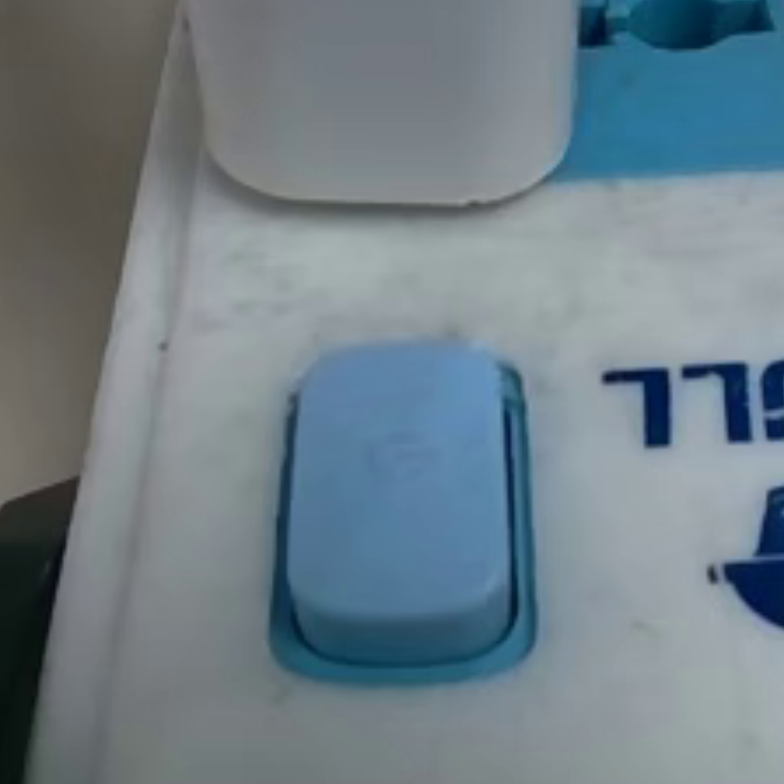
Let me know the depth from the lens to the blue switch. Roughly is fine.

66 millimetres

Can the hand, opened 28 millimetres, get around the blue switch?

Yes

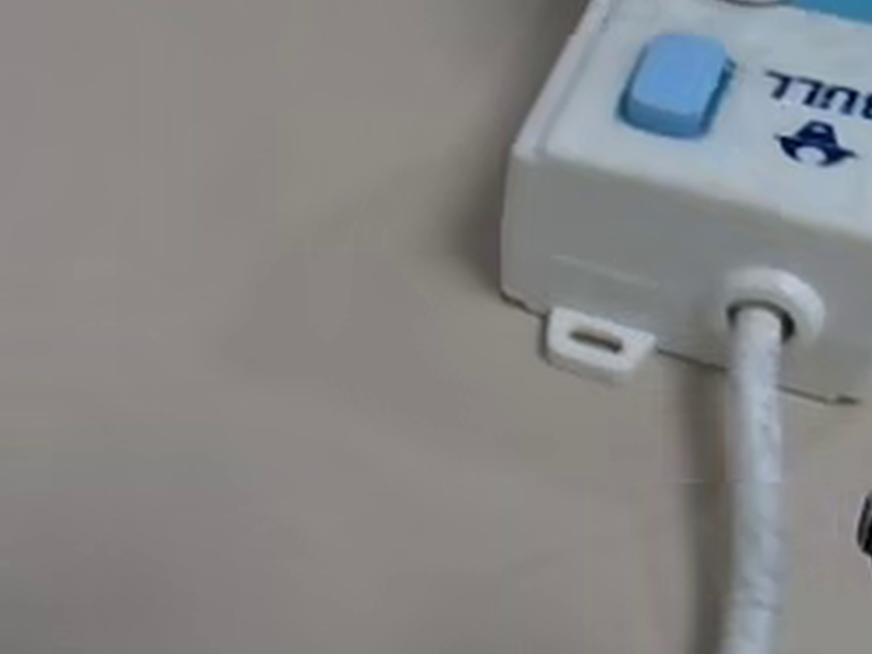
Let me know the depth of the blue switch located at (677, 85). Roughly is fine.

188 millimetres

